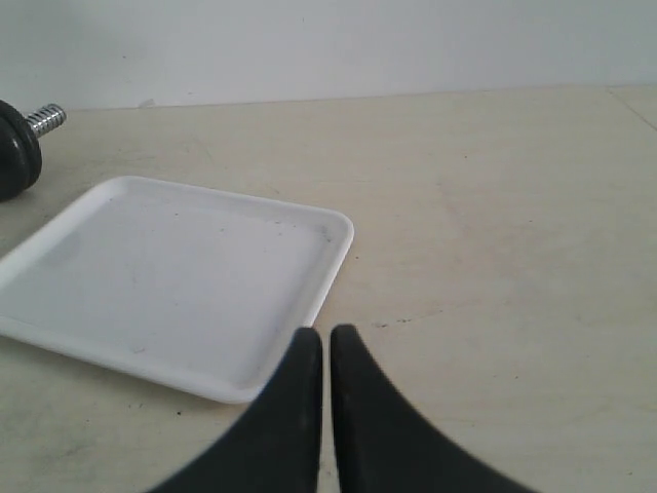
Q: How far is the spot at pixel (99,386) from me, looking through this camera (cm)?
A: About 31.7cm.
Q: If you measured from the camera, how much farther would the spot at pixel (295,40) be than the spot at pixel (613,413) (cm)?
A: About 33.0cm.
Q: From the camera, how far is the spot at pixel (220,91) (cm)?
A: About 65.6cm.
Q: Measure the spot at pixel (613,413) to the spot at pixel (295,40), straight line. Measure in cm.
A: About 50.8cm.
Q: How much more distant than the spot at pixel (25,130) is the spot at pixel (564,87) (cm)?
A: About 20.7cm.
